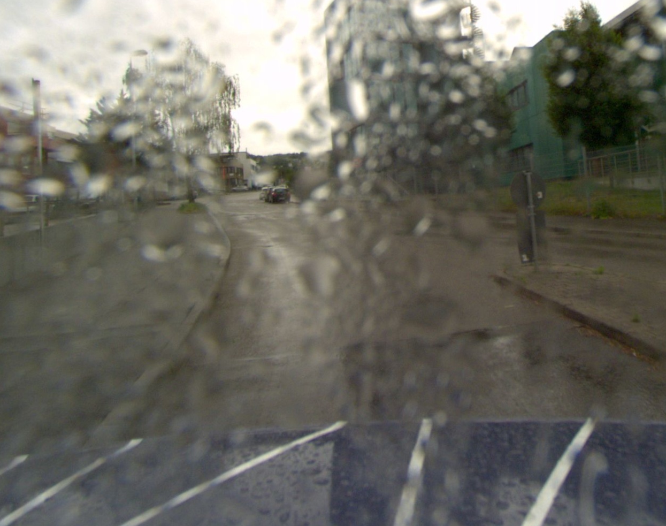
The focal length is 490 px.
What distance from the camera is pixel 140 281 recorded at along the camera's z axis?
902 cm

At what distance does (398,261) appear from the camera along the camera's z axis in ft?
31.9

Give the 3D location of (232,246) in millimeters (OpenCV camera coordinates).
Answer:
(-2597, -529, 14407)

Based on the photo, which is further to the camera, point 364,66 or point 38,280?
point 364,66

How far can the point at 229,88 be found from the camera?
39628 millimetres

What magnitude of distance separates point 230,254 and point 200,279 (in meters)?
3.16

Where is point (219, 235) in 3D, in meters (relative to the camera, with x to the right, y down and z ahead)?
(-3.59, -1.02, 17.47)

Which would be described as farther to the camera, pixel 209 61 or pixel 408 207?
pixel 209 61

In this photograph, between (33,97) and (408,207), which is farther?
(408,207)

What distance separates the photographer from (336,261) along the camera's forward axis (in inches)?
403

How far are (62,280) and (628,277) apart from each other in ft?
30.1

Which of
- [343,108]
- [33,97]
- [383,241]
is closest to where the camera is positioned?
[33,97]

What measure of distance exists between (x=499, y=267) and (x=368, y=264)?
2.55 metres

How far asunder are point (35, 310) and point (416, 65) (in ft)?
150

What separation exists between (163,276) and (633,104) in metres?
15.5

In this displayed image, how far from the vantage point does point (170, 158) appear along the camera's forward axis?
39.1 m

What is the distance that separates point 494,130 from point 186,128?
2649 cm

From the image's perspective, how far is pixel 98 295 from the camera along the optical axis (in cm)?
793

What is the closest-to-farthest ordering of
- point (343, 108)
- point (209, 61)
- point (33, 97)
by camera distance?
1. point (33, 97)
2. point (209, 61)
3. point (343, 108)

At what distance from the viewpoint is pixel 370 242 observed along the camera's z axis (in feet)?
43.5

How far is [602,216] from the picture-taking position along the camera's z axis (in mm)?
13084

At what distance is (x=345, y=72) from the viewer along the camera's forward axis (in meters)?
50.0

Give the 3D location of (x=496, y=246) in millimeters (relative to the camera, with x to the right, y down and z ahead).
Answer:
(3803, -336, 10844)
